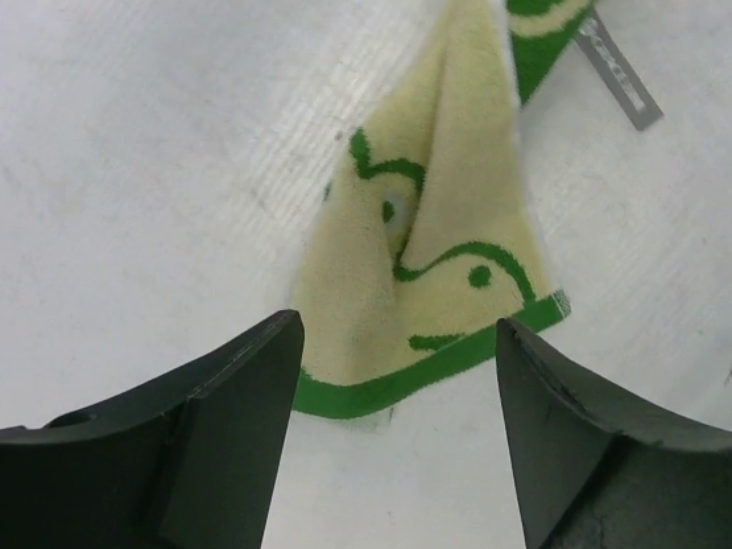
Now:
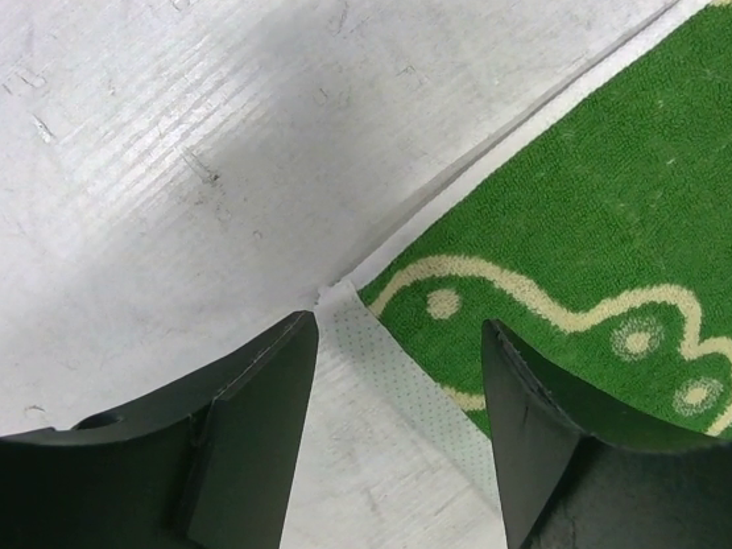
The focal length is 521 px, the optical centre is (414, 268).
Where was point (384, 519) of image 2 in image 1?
[274, 215]
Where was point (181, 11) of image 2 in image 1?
out of view
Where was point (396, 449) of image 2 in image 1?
[258, 139]
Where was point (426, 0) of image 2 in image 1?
out of view
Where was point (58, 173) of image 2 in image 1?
out of view
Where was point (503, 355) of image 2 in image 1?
on the gripper
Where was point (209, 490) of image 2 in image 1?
on the gripper
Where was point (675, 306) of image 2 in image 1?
out of view
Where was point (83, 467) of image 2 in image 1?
on the gripper
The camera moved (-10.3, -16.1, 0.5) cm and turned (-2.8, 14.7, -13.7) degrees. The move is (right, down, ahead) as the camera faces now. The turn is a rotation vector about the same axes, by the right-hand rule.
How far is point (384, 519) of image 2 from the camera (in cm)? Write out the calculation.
In image 1: (274, 215)
Lens distortion: small
Without the rotation = (274, 215) rotated by (2.8, -14.7, 13.7) degrees = (139, 129)
Disparity in y = 129 - 519 = -390 px
Pixels from centre = 129 - 268 = -139 px
Depth = (focal length * move down - pixels from centre * move ahead) / disparity = (521 * (-16.1) - (-139) * 0.5) / (-390) = (-8388.1 - (-69.5)) / (-390) = -8318.6 / (-390) = 21.3 cm
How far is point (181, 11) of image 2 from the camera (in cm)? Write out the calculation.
In image 1: out of view, so can't triangulate
Depth ~ 13.8 cm
